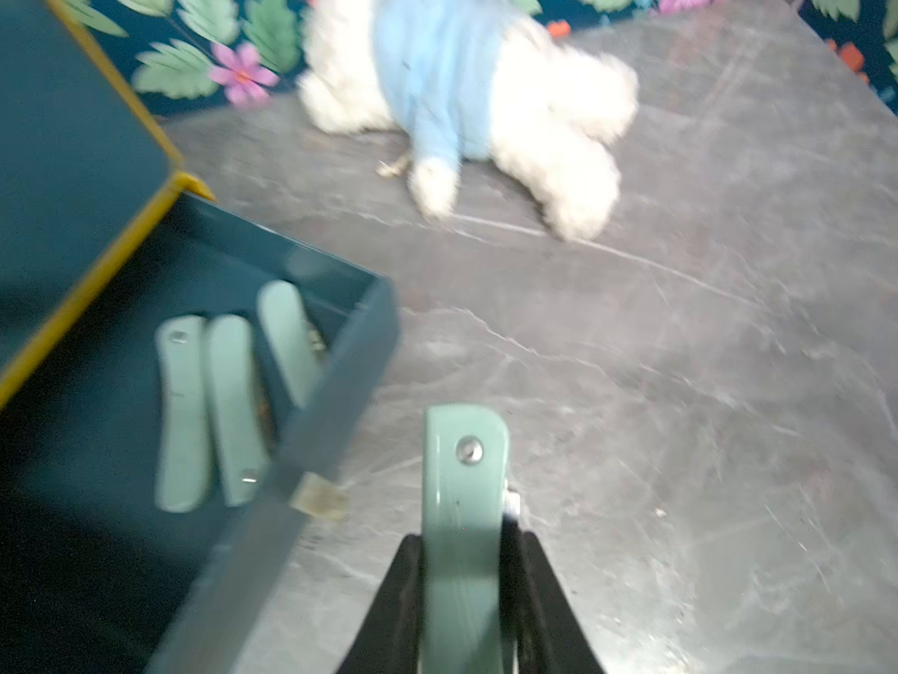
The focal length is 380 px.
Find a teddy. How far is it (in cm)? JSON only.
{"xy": [454, 71], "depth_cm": 29.8}
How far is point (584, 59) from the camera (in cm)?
34.0
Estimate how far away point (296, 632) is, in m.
0.237
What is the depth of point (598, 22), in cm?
48.4
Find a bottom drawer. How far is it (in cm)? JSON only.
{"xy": [98, 583], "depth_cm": 17.8}
